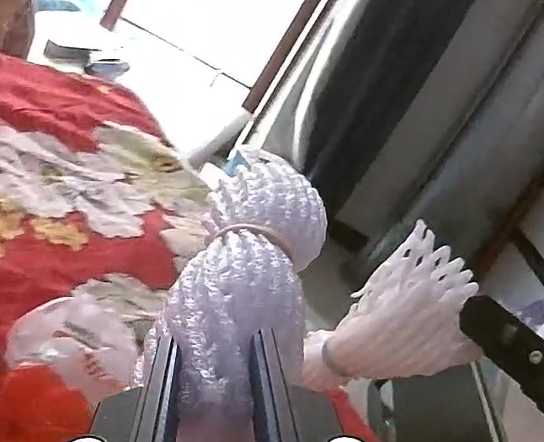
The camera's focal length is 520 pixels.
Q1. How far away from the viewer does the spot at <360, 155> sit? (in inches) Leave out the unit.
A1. 83.0

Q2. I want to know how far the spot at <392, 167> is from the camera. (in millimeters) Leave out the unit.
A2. 2153

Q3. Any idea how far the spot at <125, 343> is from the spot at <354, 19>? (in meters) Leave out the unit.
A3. 1.808

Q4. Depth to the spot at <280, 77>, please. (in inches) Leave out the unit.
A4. 88.2

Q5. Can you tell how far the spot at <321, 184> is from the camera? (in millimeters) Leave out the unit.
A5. 2117

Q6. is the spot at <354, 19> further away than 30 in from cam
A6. Yes.

